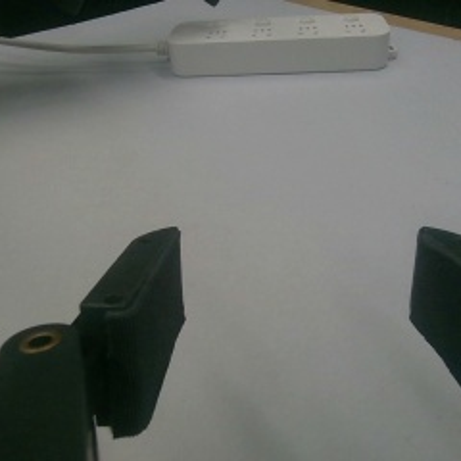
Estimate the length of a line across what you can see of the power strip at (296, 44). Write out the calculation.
Actual span ≈ 19.4 cm
Endpoints: (167, 49), (388, 41)
Span in pixels = √((388 − 167)² + (49 − 41)²) = 221 px
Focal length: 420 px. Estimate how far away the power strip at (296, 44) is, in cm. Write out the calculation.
Distance = focal length × actual span ÷ span in pixels = 420 × 19.4 ÷ 221 = 36.9 cm
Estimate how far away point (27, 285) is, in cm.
20.2
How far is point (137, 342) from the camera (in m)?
0.067
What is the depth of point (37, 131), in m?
0.320
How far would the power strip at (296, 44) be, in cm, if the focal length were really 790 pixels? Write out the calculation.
Distance = focal length × actual span ÷ span in pixels = 790 × 19.4 ÷ 221 = 69.3 cm
